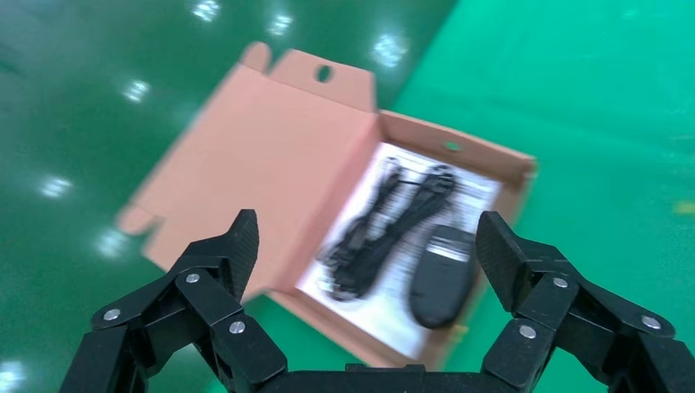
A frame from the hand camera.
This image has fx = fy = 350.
Is distance camera to the point at (x=248, y=341) smaller than 11 cm?
yes

In this picture, how far from the camera is the point at (x=627, y=341)? Use cm.
roughly 9.3 cm

Give me the range from the camera to the point at (x=576, y=286). Use cm.
roughly 10.4 cm

If I'm looking through this camera, how far away is the point at (x=222, y=329)? Use cm.
roughly 8.6 cm

camera to the point at (x=216, y=318) distance pls
Use cm.
roughly 9.0 cm

Depth of the point at (x=647, y=319) from the viewer? Use cm.
roughly 9.4 cm

At what distance from the camera does the point at (x=585, y=291) appear? Use cm.
roughly 10.5 cm

Determine the distance from the point at (x=248, y=341) to the point at (x=576, y=286). Use cm.
roughly 9.3 cm

